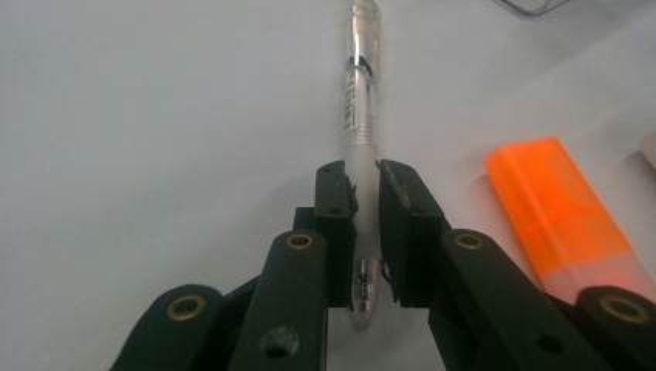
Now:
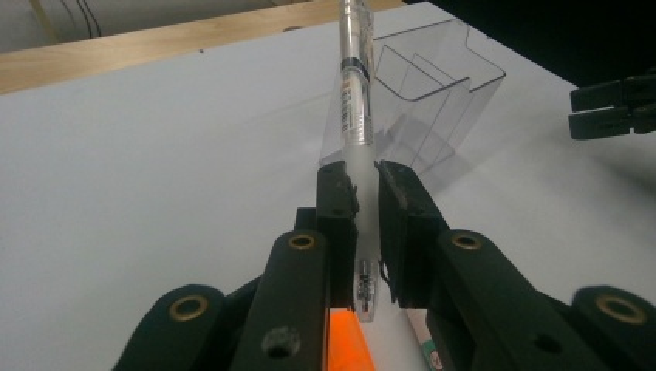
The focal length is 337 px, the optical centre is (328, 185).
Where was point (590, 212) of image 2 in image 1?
out of view
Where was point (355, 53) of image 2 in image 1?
moved
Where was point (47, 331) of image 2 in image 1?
[88, 166]
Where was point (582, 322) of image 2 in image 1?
on the gripper
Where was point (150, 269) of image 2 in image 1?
[220, 96]
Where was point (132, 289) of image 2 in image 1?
[196, 119]
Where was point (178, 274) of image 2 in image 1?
[259, 102]
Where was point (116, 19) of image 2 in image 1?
out of view
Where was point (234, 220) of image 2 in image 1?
[333, 38]
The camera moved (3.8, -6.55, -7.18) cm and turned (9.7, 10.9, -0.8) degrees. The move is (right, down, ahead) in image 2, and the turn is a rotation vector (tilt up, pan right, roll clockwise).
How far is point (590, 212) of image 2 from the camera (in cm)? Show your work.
In image 1: out of view, so can't triangulate
Depth by eye ≈ 29.5 cm
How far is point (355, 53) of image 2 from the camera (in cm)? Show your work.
In image 1: it moved, so can't triangulate
Depth by eye ≈ 14.1 cm
